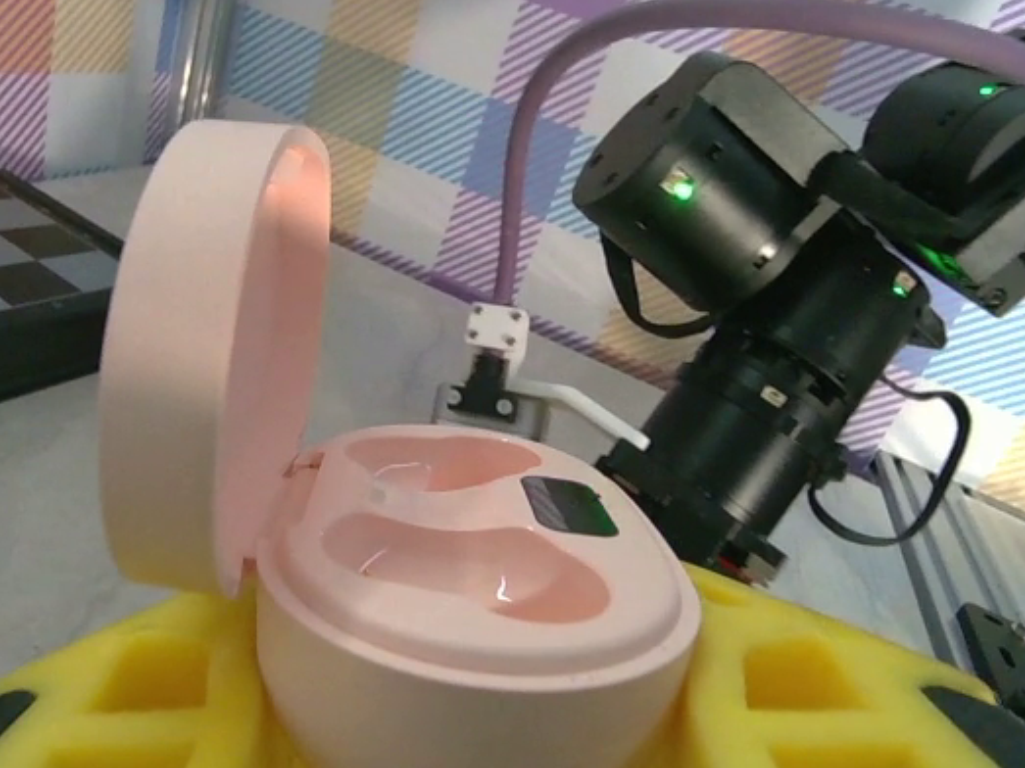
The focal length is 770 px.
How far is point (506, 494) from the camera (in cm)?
8.0
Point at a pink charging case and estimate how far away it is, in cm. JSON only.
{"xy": [475, 616], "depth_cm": 5.6}
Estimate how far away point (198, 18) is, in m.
0.740
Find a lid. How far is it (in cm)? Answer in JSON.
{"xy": [218, 296], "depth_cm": 5.5}
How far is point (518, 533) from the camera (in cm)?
7.1
